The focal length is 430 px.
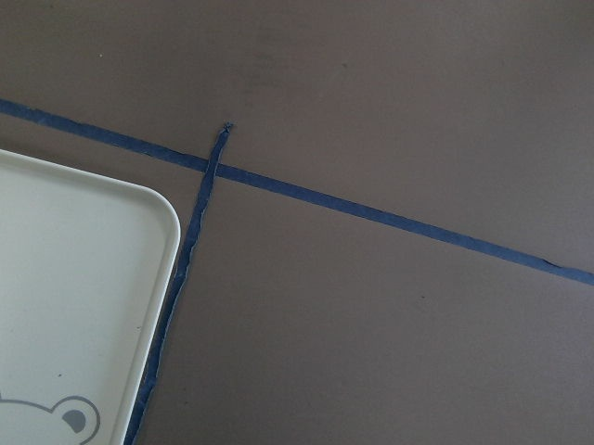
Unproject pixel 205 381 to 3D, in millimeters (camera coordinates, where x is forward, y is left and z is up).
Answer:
(322, 68, -117)

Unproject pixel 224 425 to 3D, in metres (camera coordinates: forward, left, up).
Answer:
(0.323, 0.055, -0.151)

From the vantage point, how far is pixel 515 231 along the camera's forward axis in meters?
0.367

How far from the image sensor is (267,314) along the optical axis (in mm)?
332

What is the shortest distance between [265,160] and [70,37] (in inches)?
6.64

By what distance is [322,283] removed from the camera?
0.339m

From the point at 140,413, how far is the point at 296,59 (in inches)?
11.53

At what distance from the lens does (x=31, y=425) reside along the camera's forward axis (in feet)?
0.984

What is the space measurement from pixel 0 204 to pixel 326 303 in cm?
24.6

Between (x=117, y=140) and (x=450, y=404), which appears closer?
(x=117, y=140)

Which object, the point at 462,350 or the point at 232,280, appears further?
the point at 462,350

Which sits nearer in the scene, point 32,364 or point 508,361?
point 32,364

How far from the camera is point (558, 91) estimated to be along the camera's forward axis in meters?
0.378

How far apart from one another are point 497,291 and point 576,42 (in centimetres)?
23.6

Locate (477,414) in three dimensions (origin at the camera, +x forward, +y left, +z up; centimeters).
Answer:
(35.5, -14.8, -15.7)

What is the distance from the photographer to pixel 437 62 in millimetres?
361

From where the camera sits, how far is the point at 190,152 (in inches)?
12.85

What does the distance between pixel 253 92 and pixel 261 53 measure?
0.032 meters

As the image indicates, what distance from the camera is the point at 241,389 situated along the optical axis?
0.326m

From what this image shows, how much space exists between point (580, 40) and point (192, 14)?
13.33 inches

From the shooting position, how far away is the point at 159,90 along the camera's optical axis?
0.325m
